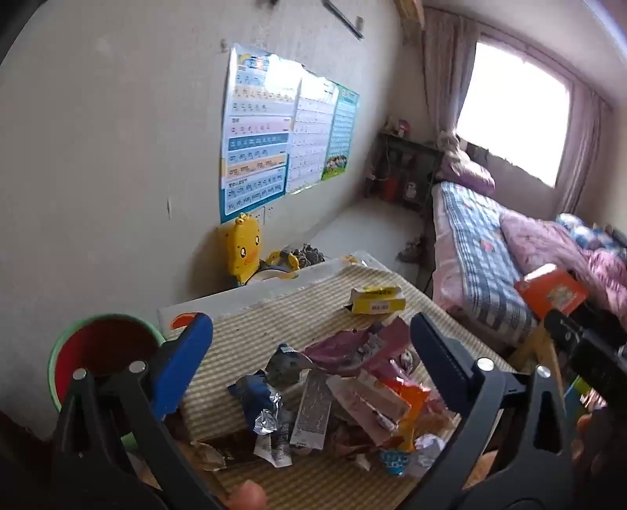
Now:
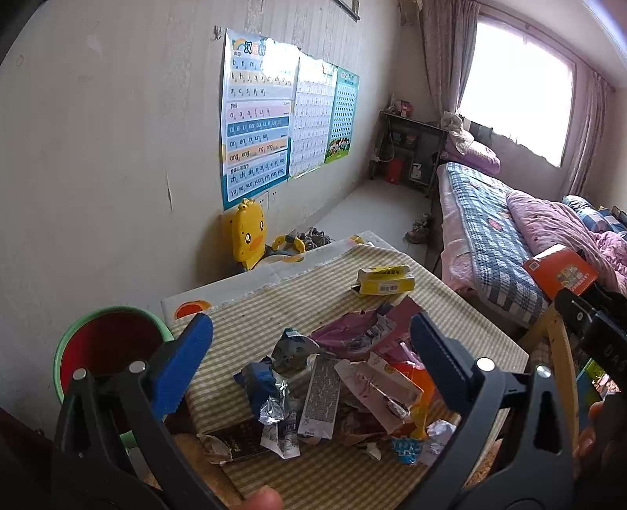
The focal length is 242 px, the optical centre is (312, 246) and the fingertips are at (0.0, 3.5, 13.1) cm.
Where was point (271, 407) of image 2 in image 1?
[264, 418]
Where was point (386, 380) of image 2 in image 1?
[375, 395]
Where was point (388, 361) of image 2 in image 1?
[378, 378]
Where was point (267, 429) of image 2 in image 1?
[261, 439]
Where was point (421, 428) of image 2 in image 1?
[409, 441]
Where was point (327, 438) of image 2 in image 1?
[318, 449]
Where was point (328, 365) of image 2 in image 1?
[320, 380]
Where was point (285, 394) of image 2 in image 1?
[278, 406]
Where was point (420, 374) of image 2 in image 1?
[408, 390]
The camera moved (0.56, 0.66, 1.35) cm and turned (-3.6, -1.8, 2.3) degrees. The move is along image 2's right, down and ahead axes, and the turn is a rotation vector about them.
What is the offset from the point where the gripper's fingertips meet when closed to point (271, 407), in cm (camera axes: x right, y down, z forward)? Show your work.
In image 1: (264, 418)
Lens distortion: too large to triangulate
Estimated depth ≈ 20.6 cm
Right of the camera ≈ -4.2 cm
Down from the camera ≈ 16.5 cm
From the fingertips = (right, down, depth) − fingertips = (-4.2, 16.5, 20.6) − (0.0, 3.5, 13.1) = (-4.2, 13.0, 7.5) cm
Is that point where the fingertips would close? no
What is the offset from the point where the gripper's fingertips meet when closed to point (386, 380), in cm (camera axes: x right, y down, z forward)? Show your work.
In image 1: (375, 395)
Lens distortion: too large to triangulate
Estimated depth ≈ 23.6 cm
Right of the camera ≈ 8.4 cm
Down from the camera ≈ 15.3 cm
From the fingertips = (right, down, depth) − fingertips = (8.4, 15.3, 23.6) − (0.0, 3.5, 13.1) = (8.4, 11.8, 10.5) cm
Is that point where the fingertips would close? no
